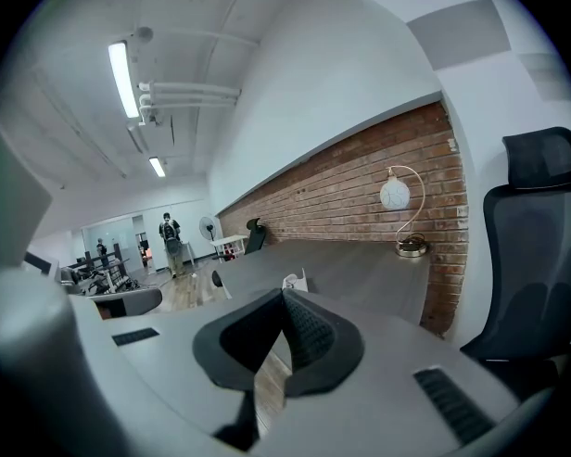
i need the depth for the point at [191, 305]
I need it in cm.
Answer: 174.8 centimetres.
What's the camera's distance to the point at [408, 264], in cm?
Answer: 45.2 centimetres.
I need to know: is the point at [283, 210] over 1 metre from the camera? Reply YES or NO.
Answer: YES.
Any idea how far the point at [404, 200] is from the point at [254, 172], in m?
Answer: 1.491 metres.
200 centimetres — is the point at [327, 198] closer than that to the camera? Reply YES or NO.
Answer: YES.
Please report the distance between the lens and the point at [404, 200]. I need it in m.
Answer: 0.477 metres.
